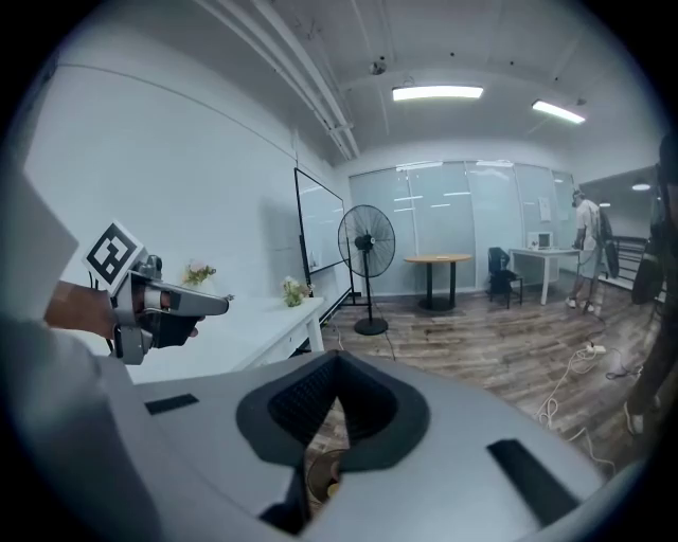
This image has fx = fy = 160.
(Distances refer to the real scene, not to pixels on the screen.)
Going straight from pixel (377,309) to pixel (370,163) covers 266 cm.
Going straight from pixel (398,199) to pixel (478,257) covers 179 cm.
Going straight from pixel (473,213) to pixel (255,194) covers 323 cm.
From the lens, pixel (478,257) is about 236 cm away.
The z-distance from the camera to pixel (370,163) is 265 cm.
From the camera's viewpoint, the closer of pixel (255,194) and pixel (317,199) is pixel (255,194).
